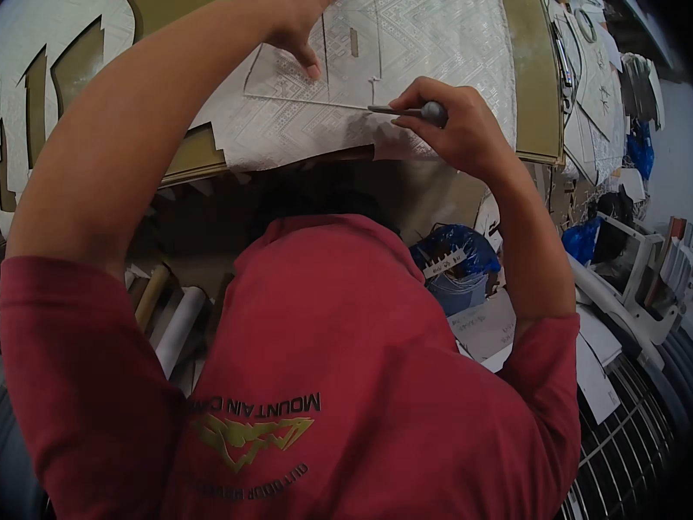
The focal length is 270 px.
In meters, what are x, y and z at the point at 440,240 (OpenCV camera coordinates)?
(0.501, -0.100, 1.352)

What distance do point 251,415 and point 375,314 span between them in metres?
0.143

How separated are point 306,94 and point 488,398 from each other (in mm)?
362

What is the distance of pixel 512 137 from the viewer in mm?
315

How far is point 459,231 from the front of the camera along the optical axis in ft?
4.407

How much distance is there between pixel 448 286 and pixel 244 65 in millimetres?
1275

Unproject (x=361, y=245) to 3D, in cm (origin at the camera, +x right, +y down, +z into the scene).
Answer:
(1.8, -1.8, 32.2)

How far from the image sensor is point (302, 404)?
140mm

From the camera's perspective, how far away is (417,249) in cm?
141.0

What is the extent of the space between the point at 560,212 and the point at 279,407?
2.156 m

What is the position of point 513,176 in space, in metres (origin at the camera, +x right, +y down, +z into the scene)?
(0.160, -0.076, 0.206)

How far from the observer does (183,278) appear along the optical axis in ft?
4.332

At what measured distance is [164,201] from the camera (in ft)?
3.614

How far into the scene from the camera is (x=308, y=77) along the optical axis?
0.857ft

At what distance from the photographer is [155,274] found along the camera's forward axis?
1203 millimetres

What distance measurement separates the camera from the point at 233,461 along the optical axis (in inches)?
4.25

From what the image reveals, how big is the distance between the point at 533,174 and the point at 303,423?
5.982ft
